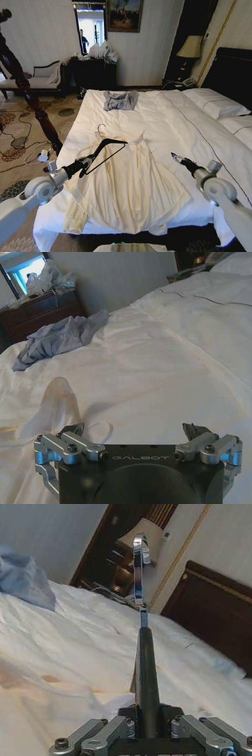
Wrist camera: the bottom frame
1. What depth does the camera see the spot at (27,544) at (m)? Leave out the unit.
3.472
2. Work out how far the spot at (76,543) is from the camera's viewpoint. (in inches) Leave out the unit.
148.8
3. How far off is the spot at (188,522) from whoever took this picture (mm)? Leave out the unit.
2716
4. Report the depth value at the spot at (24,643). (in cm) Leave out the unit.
67.9
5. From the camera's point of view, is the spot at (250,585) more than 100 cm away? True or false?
True
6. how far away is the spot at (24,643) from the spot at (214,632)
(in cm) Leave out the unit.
177.4
